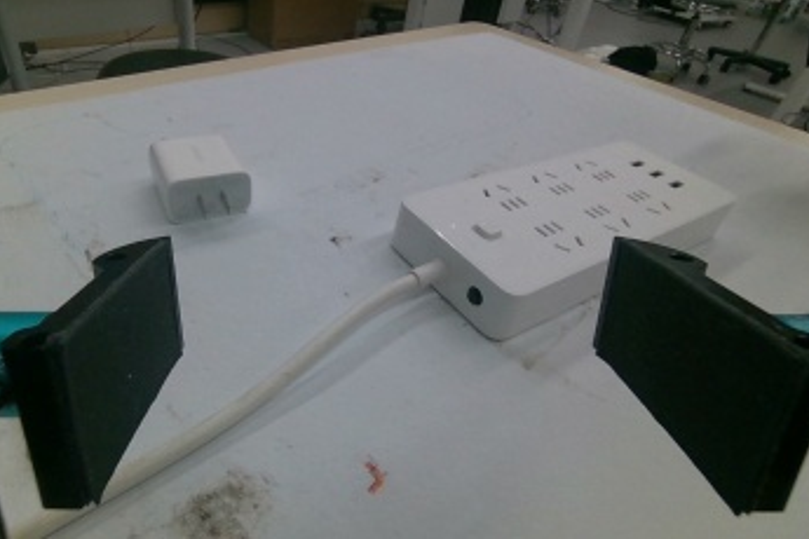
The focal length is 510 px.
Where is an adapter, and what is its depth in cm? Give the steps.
Position in the image: (200, 181)
Endpoints: (159, 184), (245, 170)
Apparent size = √((245 − 159)² + (184 − 170)²) = 87 px
Real size ≈ 4.5 cm
Distance = focal length × real size / apparent size = 510 × 4.5 / 87 = 26.4 cm
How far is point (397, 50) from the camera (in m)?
0.572
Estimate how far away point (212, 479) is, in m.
0.172
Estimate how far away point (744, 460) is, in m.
0.069
